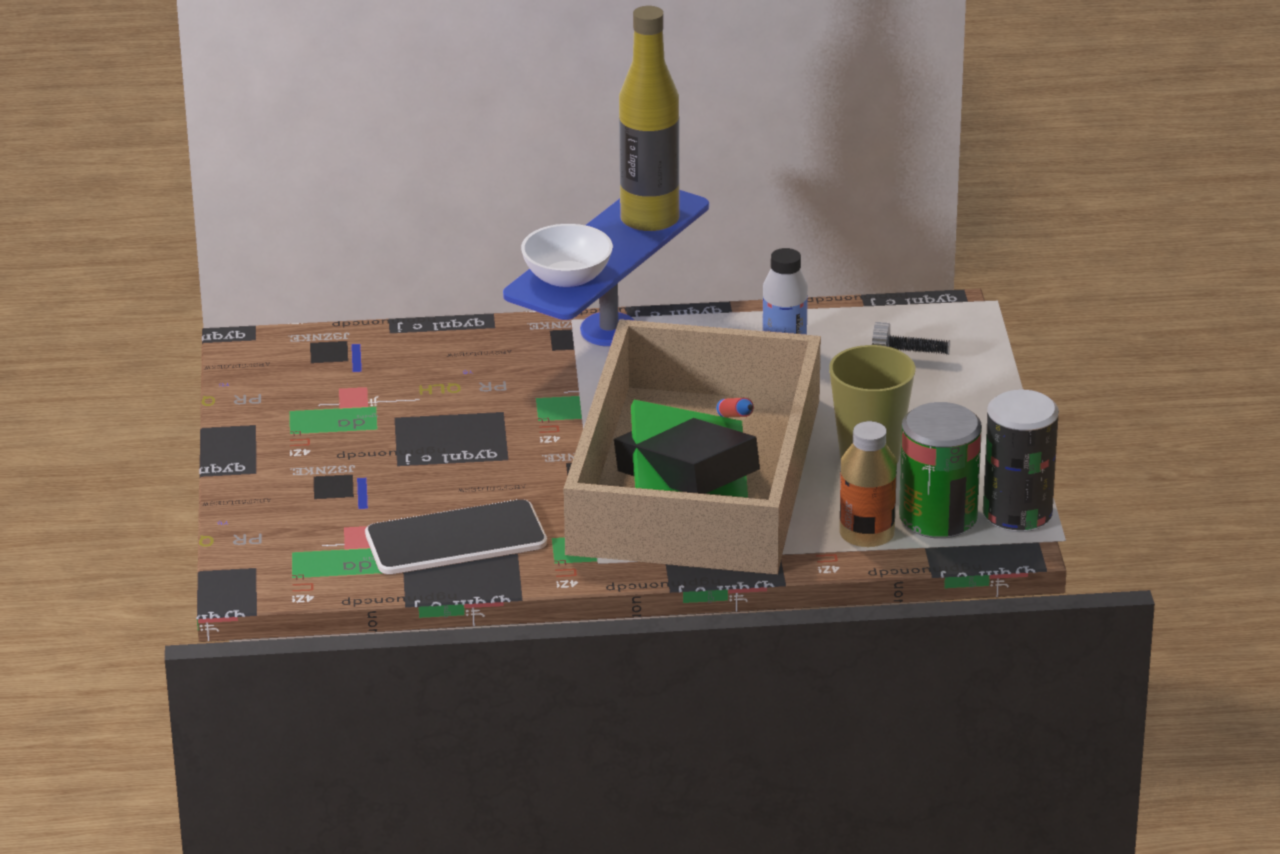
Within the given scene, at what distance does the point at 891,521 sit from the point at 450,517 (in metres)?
0.41

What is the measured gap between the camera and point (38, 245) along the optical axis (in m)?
5.40

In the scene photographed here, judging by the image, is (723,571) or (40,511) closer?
(723,571)

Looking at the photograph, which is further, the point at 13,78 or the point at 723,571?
the point at 13,78

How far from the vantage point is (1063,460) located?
493.1cm

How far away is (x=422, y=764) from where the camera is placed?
3.29 m

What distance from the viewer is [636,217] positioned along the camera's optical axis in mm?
3937

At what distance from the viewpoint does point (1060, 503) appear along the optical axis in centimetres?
485.1

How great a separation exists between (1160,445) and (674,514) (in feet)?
4.91

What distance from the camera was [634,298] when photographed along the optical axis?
4.28m

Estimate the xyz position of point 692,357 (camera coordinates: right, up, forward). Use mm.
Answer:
(52, 68, 3851)

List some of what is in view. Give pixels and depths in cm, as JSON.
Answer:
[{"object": "bottle", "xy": [785, 294], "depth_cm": 387.9}, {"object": "cup", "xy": [871, 392], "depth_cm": 369.3}]

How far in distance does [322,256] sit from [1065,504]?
3.644ft

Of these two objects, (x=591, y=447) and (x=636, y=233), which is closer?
(x=591, y=447)

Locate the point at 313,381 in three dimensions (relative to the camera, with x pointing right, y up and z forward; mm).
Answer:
(-326, 45, 3904)

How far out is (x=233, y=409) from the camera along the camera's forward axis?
152.05 inches

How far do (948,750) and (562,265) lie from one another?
778mm

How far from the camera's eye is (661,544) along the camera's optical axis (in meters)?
3.62
